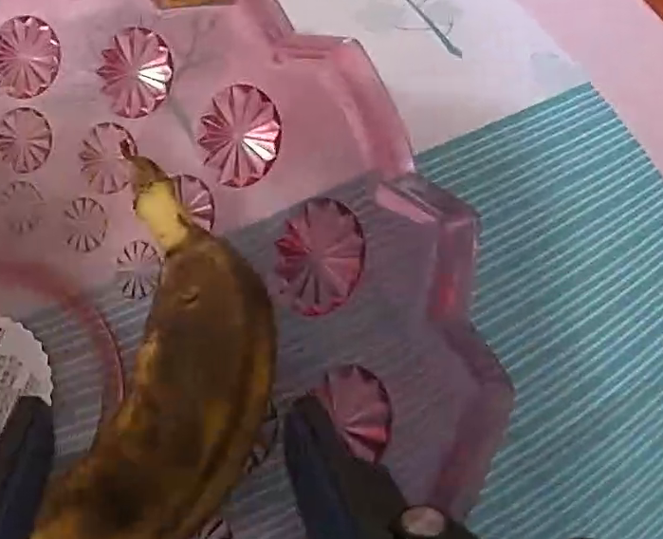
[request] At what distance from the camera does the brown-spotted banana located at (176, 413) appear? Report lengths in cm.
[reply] approx. 12.1 cm
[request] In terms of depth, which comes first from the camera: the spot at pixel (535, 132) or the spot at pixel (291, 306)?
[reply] the spot at pixel (291, 306)
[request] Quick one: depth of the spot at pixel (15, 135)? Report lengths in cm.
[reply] approx. 17.5 cm
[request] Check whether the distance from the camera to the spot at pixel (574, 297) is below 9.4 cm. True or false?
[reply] false
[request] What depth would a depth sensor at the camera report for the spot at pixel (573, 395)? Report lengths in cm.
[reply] approx. 18.1 cm
